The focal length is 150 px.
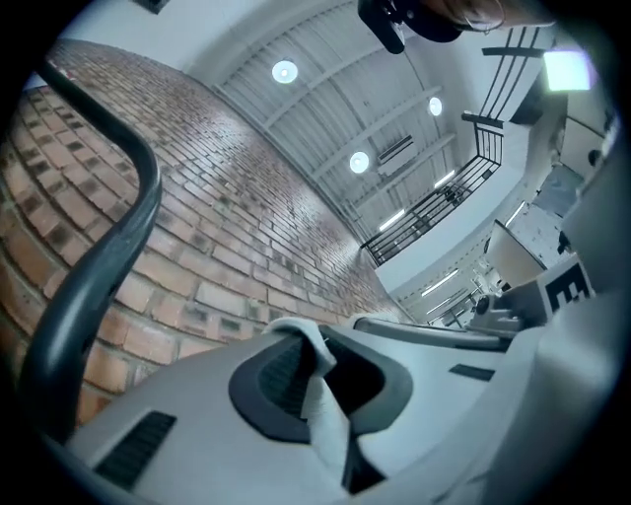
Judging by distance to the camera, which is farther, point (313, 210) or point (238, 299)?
point (313, 210)

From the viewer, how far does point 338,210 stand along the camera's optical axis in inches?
191.70

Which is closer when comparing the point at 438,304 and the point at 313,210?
the point at 313,210

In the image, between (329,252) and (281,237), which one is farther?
(329,252)

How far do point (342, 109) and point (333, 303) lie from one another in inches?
188.31

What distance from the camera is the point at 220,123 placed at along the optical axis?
39.08 inches

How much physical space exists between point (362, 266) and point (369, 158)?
393.1 centimetres

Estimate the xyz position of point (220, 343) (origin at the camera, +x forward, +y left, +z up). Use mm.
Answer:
(224, 178, -184)

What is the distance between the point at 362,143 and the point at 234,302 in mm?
5120

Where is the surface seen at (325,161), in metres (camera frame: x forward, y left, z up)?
(4.085, -0.339, 2.571)

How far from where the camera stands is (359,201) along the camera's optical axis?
517.9cm

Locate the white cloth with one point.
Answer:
(329,419)

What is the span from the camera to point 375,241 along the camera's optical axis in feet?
13.508

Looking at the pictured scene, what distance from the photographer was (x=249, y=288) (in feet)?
1.213

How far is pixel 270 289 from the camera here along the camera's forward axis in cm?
43.0

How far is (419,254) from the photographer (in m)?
2.683

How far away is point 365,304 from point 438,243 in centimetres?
257.9

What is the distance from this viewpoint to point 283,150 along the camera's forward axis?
341.8cm
